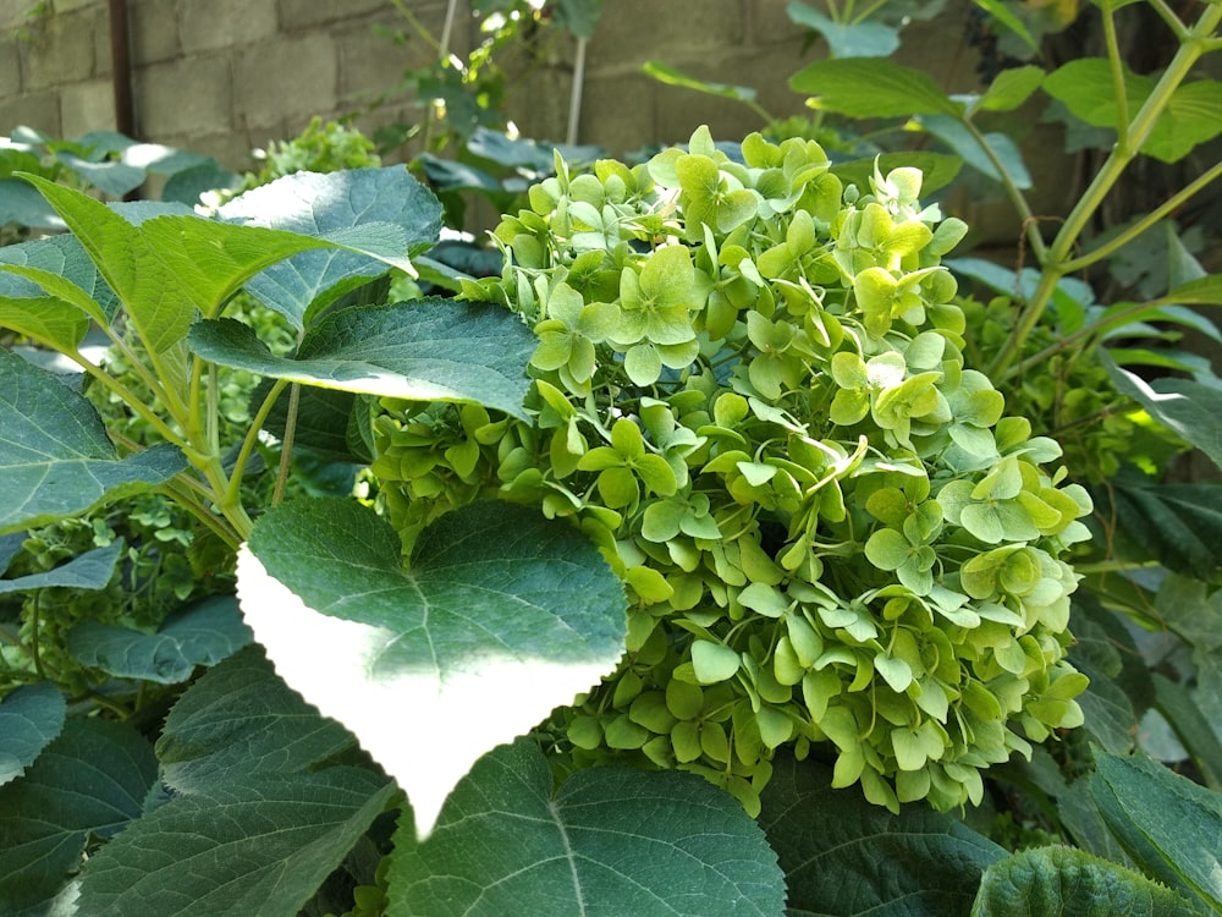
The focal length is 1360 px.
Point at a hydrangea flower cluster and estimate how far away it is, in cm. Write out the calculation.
Location: (770, 476)
Edge pixels: (555, 177), (985, 764)
Span in pixels = √((985 − 555)² + (764 − 177)²) = 728 px
Physical span ≈ 22.6 cm
Distance from the camera = focal length × physical span ÷ span in pixels = 1360 × 22.6 ÷ 728 = 42.2 cm
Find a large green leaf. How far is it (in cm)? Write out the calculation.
Location: (429, 627)
Edge pixels: (242, 602), (620, 653)
Span in pixels = √((620 − 242)² + (653 − 602)²) = 381 px
Physical span ≈ 10.2 cm
Distance from the camera = focal length × physical span ÷ span in pixels = 1360 × 10.2 ÷ 381 = 36.4 cm
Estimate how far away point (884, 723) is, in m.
0.42
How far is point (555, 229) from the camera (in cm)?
45.2
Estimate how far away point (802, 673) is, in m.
0.40
